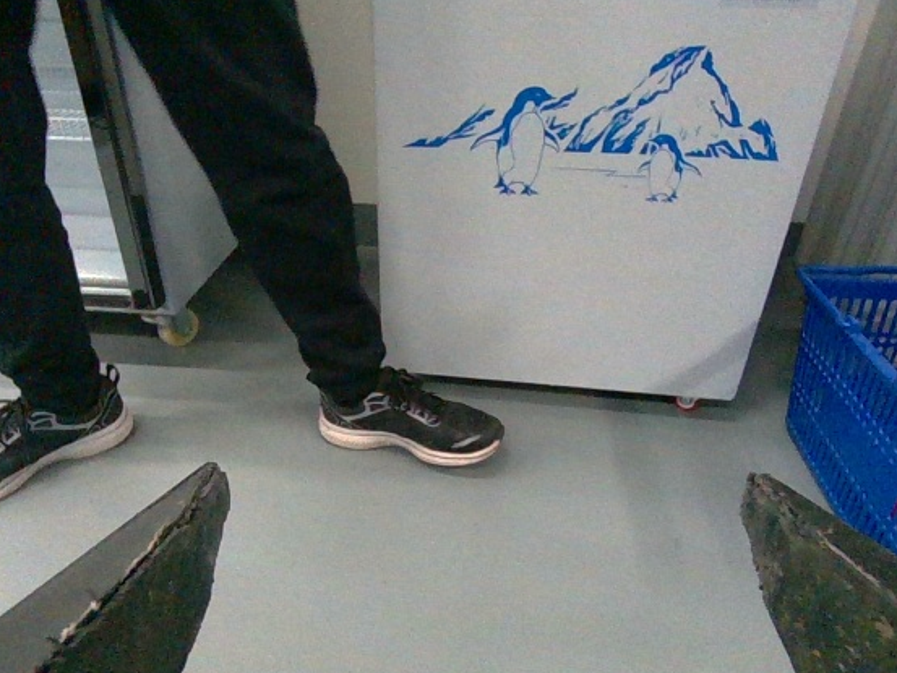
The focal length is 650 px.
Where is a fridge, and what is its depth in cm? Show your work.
Location: (589, 171)
Edges: (378, 180), (802, 180)
Span in the image = 802 - 378 = 424 px
True span: about 52.0 cm
Depth = focal length * true span / span in the image = 650 * 52.0 / 424 = 79.7 cm
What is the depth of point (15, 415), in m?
0.884
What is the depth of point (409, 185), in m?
0.860
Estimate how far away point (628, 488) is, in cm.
84.1
